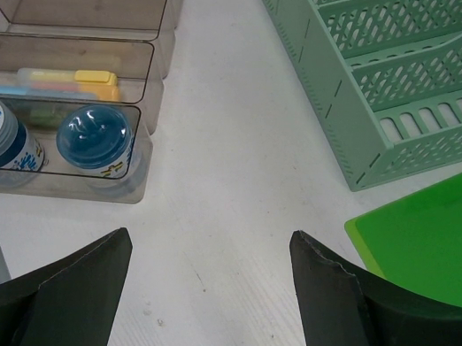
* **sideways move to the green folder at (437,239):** Right: 21.3 cm.
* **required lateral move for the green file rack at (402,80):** Right.
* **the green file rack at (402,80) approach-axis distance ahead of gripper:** 22.9 cm.
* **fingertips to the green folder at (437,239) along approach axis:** 10.1 cm.
